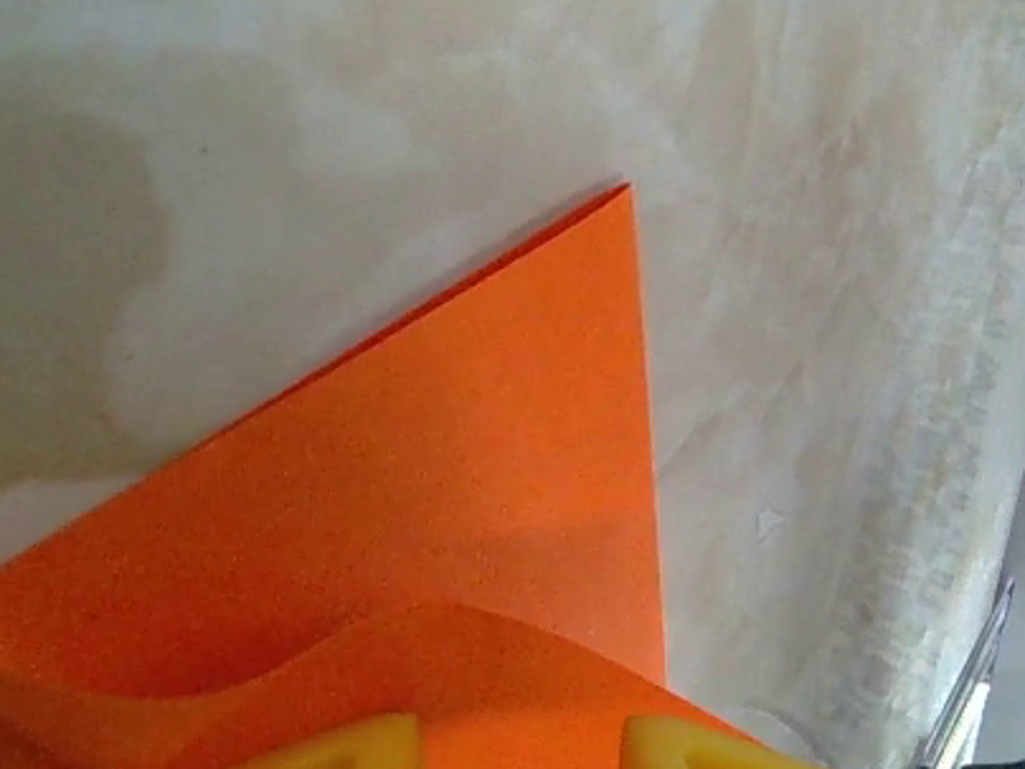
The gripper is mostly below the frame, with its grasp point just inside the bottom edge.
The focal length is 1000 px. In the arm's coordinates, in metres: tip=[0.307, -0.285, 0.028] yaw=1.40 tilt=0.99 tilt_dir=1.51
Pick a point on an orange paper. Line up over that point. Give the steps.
Orange paper: at (422, 531)
Where the gripper would land: (430, 722)
Offset right in the image ≈ 0.003 m
Offset up in the image ≈ 0.019 m
Image right, in the arm's axes = (cos(yaw), sin(yaw)) = (cos(1.40), sin(1.40)) = (0.170, 0.985)
Image up, in the arm's axes = (-sin(yaw), cos(yaw)) = (-0.985, 0.170)
Move = offset right × image right + offset up × image up = 0.003 × (0.170, 0.985) + 0.019 × (-0.985, 0.170) = (-0.018, 0.006) m
New position = tip + move = (0.307, -0.285) + (-0.018, 0.006) = (0.289, -0.279) m
Distance to move = √((-0.018)² + 0.006²) = 0.019 m
Lined up before moving (within 0.02 m)? 0.019 < 0.02, so yes
